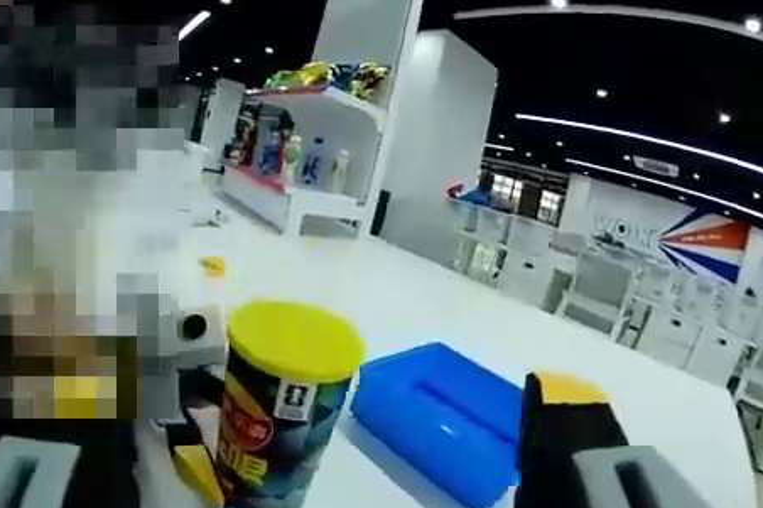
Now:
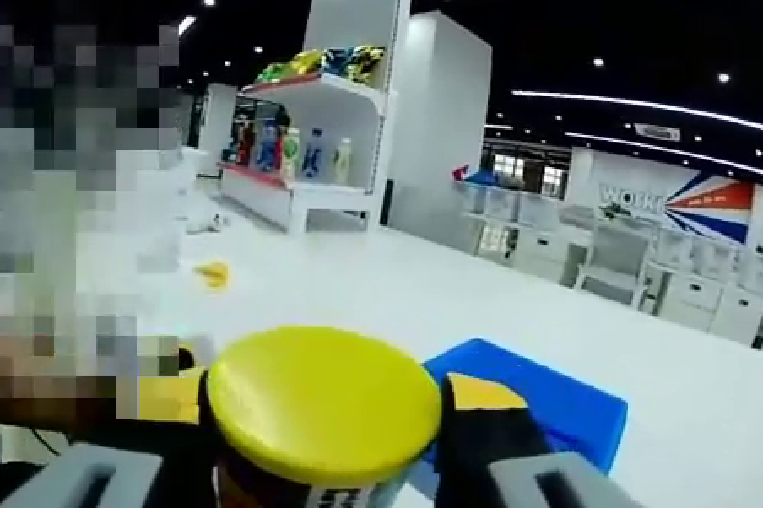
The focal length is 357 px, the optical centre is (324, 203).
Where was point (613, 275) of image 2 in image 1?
[595, 304]
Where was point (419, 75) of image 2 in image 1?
[424, 90]
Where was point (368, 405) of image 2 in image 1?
[321, 338]
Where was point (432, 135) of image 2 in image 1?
[431, 152]
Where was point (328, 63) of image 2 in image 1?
[334, 77]
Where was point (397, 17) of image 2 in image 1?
[403, 40]
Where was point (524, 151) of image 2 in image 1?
[523, 173]
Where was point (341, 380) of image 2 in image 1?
[308, 325]
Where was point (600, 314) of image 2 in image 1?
[567, 336]
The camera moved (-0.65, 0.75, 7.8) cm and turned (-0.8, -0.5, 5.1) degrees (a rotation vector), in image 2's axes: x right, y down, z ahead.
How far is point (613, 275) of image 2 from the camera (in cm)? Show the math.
In image 1: (595, 304)
Lens distortion: too large to triangulate
Depth by eye ≈ 165.8 cm
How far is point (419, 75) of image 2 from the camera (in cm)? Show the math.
In image 1: (424, 90)
Lens distortion: too large to triangulate
Depth by eye ≈ 284.8 cm
